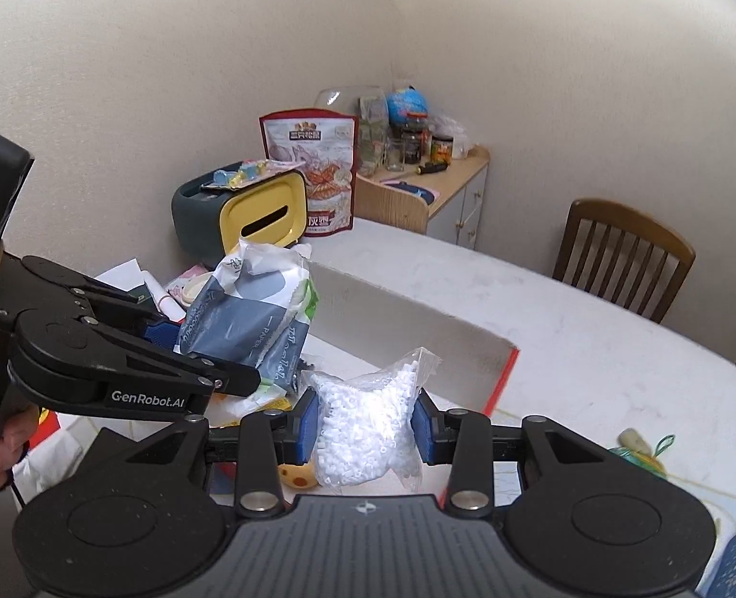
Question: Between point column 425, row 446 and point column 437, row 233, which is at greater depth?
[1] point column 437, row 233 [2] point column 425, row 446
Answer: [1]

Question: Compare the depth of point column 358, row 257 and point column 588, row 55; which is closer to the camera?
[1] point column 588, row 55 [2] point column 358, row 257
Answer: [2]

Question: Can you tell how far point column 381, row 239 is from the camera?
[1] 42.8 centimetres [2] 100.1 centimetres [3] 65.4 centimetres [4] 28.0 centimetres
Answer: [3]

